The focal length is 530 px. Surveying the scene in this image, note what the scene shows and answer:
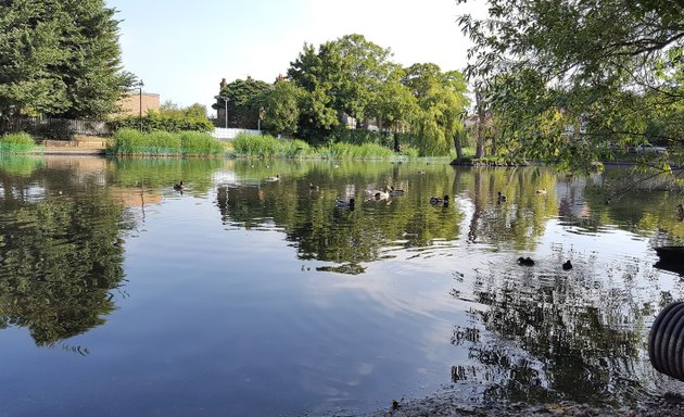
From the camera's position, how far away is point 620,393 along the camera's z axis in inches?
225

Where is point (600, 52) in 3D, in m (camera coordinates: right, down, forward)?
(3.69, -2.22, 7.51)

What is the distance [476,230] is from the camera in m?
16.3

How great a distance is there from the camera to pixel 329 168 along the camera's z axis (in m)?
48.6

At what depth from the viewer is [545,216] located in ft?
67.2

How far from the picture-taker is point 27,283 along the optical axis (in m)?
9.15

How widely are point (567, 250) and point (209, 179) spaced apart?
23.3 meters

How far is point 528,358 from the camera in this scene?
6586 mm

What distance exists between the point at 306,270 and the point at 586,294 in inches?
207

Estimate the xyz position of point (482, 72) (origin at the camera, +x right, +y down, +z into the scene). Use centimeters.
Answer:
(238, -231, 895)

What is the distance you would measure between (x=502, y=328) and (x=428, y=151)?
6588 cm

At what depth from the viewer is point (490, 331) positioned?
7.51 m

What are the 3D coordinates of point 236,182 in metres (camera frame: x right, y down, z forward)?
(-6.08, -1.46, 30.28)

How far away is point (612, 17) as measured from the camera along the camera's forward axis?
7141 mm

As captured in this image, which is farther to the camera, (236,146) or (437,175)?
(236,146)

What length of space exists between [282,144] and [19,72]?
1167 inches

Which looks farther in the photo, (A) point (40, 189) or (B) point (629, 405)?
(A) point (40, 189)

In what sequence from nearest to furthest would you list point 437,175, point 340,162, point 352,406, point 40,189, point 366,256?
point 352,406 < point 366,256 < point 40,189 < point 437,175 < point 340,162

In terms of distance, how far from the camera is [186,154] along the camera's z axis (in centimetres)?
6278

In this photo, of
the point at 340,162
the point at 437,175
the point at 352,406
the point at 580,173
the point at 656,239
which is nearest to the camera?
the point at 352,406

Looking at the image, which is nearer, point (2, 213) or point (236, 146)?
point (2, 213)

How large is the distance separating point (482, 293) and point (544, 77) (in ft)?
12.5

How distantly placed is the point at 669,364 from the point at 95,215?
16.1 m
